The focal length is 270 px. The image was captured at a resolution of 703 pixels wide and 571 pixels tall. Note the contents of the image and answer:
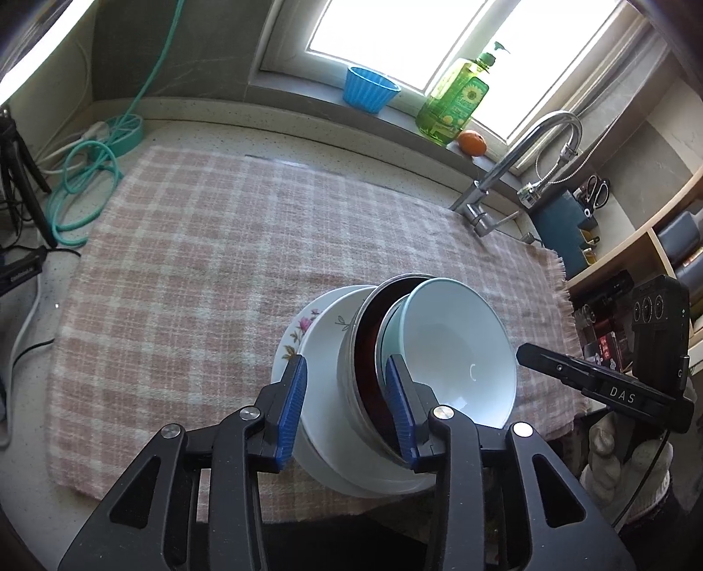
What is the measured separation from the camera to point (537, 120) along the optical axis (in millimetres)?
533

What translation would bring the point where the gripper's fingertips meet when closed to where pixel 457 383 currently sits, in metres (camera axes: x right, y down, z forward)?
(0.070, 0.023, 0.024)

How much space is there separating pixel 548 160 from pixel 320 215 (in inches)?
29.13

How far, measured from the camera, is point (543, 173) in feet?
1.942

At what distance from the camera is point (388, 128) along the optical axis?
0.464 metres

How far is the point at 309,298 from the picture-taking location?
0.882 ft

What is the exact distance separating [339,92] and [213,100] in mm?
257

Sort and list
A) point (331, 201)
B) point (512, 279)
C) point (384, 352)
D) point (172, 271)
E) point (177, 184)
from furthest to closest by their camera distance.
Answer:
point (512, 279) → point (331, 201) → point (177, 184) → point (172, 271) → point (384, 352)

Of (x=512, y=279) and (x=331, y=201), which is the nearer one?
(x=331, y=201)

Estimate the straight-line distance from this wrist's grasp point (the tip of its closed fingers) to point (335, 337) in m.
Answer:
0.074

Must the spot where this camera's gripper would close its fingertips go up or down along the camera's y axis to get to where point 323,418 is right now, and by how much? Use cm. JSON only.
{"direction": "down", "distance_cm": 5.1}

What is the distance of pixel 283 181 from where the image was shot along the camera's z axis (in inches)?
13.16

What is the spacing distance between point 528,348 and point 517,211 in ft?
2.270

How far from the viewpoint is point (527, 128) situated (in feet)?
1.869

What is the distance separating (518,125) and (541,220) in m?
0.307

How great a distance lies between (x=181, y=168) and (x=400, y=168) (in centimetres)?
43.7

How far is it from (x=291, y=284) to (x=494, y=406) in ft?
0.693

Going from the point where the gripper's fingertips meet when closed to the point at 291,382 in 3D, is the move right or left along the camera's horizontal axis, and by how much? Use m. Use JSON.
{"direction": "left", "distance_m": 0.021}

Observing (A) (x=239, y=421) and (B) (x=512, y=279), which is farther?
(B) (x=512, y=279)

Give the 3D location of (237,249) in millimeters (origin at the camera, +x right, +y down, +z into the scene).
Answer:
(-113, -43, 261)

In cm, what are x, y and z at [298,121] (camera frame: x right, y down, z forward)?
(-9.0, -31.4, 42.3)

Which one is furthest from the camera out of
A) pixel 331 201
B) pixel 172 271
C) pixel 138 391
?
pixel 331 201

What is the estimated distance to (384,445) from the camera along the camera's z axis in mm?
125

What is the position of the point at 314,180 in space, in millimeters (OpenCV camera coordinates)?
(-47, -159, 361)

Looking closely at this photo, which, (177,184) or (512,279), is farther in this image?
(512,279)

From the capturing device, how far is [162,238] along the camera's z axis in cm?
23.0

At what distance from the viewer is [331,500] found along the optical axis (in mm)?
185
